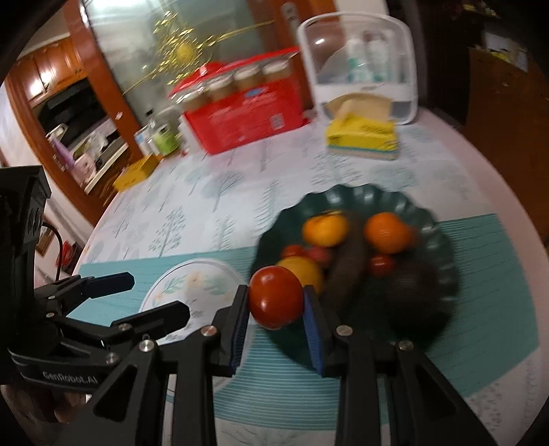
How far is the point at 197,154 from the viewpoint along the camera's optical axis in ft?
1.858

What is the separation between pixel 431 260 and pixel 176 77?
816 mm

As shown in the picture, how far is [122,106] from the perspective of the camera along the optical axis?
1.711 feet

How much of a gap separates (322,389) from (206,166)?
0.515 metres

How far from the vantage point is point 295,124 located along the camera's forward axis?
47.8 cm

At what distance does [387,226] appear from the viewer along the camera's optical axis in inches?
7.18

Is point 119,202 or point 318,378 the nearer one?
point 318,378

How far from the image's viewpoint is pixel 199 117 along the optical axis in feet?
1.365

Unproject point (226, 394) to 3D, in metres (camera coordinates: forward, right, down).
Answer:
(0.174, -0.053, 0.171)

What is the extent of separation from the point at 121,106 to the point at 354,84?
2.620 feet

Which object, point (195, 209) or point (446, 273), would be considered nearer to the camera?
point (446, 273)

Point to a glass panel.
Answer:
(192, 45)

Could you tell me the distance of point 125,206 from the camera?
52.8 cm

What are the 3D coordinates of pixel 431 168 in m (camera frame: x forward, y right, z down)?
(0.286, 0.281, -0.121)

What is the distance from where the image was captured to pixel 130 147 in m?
0.684

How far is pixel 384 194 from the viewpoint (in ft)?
0.820

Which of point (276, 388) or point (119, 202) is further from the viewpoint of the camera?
point (119, 202)
